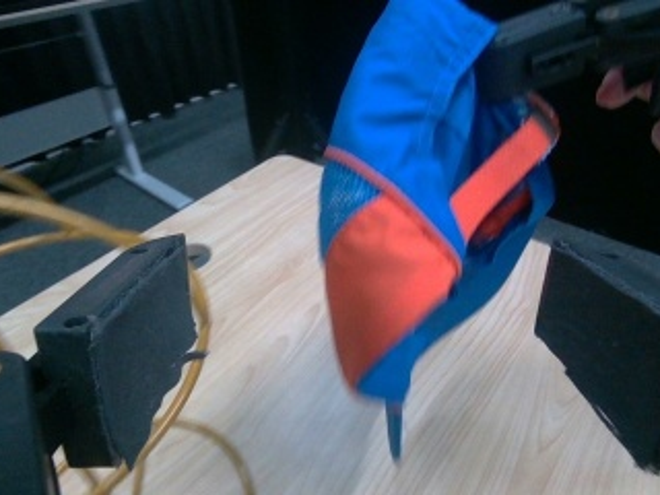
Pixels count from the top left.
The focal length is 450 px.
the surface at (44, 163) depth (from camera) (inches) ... 77.3
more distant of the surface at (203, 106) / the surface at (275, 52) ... surface at (203, 106)
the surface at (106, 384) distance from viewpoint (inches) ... 2.6
